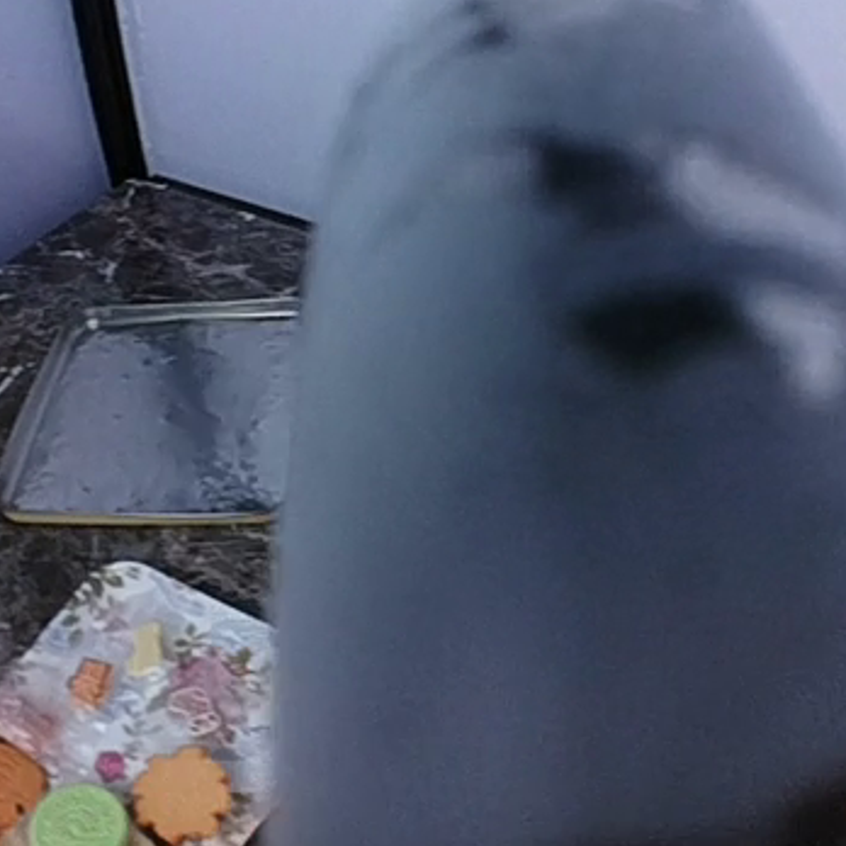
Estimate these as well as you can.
To grab the tan round cookie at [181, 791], should the gripper head left or right in the camera's view?
Answer:
left
To bring the tan round cookie within the gripper's grasp, should the gripper travel toward the camera image's left side?
Answer:
yes
